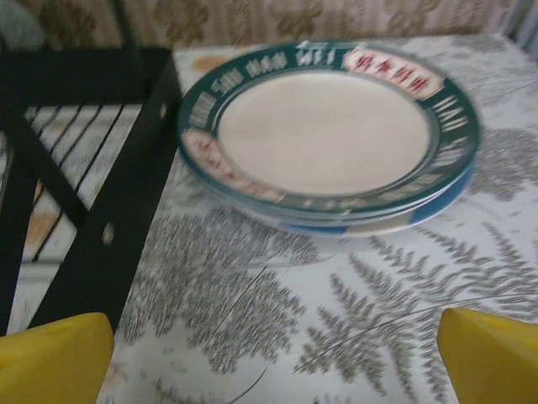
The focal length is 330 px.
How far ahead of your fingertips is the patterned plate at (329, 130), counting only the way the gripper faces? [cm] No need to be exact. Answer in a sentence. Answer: Depth-wise, along the approach, the patterned plate at (329, 130) lies in front of the fingers by 17 centimetres.
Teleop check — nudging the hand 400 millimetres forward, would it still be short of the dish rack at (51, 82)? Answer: No.
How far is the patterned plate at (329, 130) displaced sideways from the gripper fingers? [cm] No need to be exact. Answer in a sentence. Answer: To line the gripper up with the patterned plate at (329, 130), it needs to move 4 centimetres to the right.
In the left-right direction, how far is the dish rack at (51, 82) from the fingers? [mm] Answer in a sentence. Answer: The left/right displacement of the dish rack at (51, 82) relative to the tool tip is 172 millimetres to the left.
